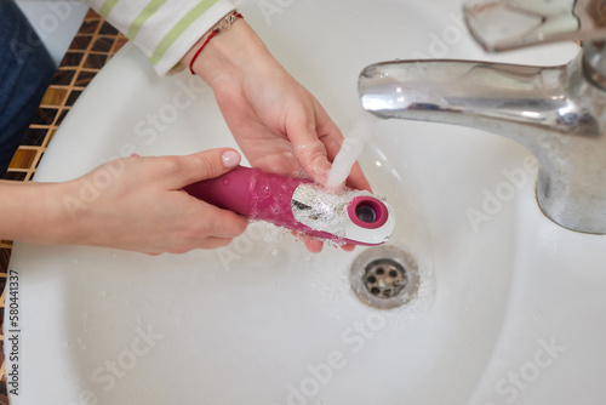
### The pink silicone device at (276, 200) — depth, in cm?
59.1 centimeters.

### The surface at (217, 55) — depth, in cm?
65.9 centimeters.

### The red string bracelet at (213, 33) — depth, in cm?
65.2 centimeters.

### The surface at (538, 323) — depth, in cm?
52.2 centimeters.

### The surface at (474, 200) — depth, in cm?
62.8 centimeters.

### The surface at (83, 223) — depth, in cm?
56.4 centimeters.

